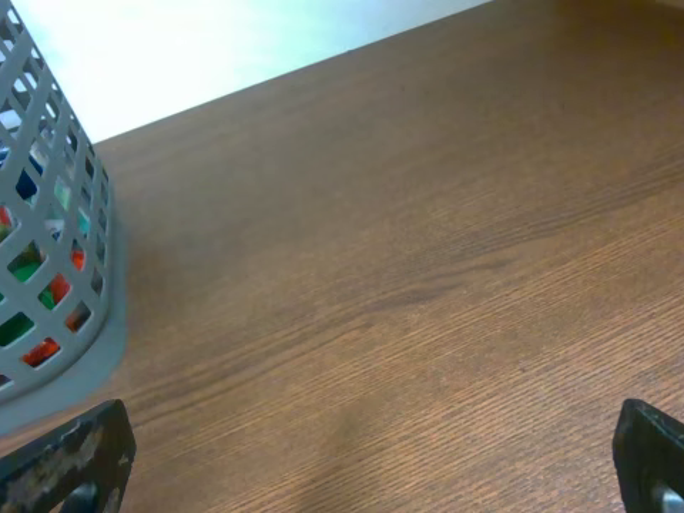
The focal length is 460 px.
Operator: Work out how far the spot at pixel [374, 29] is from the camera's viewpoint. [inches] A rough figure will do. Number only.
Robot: 23
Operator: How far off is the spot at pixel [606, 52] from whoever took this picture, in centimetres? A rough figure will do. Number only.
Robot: 45
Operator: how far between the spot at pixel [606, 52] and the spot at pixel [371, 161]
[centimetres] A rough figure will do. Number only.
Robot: 28
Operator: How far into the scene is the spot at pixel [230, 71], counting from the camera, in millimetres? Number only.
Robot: 572
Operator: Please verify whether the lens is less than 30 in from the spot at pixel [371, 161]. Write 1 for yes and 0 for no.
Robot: 1
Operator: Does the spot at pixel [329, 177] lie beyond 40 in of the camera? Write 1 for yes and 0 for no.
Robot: 0
